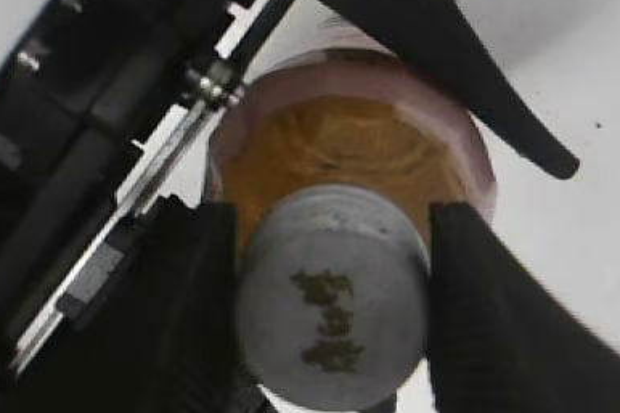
(1) Is 3 centimetres more than the distance from the fingertips to the grey-white cap @ column 333, row 296? Write 1 for yes and 0 for no.
Solution: 1
